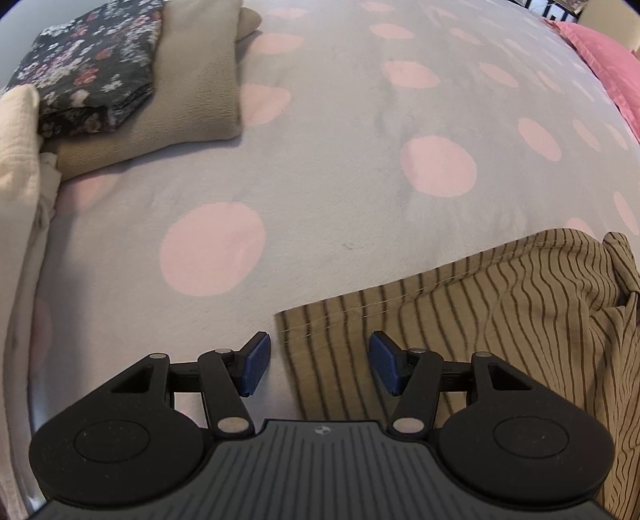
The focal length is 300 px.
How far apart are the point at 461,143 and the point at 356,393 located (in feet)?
0.760

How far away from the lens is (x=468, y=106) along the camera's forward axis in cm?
26.9

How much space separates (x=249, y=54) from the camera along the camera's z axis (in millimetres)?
285

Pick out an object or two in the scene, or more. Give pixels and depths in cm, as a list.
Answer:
- striped tan garment (500, 315): 16.7 cm

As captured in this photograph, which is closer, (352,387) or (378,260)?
(352,387)

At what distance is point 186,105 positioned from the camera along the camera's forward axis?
0.184 meters

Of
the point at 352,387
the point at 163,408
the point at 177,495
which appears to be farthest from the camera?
the point at 352,387

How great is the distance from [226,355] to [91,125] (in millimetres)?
225

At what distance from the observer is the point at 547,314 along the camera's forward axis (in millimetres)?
167

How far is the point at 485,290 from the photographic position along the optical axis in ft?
0.581

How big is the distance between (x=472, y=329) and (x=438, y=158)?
146mm

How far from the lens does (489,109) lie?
27.3 centimetres

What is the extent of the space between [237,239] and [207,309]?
0.160ft

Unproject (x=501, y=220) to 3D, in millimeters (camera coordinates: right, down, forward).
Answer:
(144, -38, 210)

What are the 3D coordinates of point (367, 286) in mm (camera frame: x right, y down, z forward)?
(27, 12, 182)

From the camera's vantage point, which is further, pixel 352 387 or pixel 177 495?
pixel 352 387

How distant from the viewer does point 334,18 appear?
1.141 ft

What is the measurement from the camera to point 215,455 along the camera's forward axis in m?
0.049
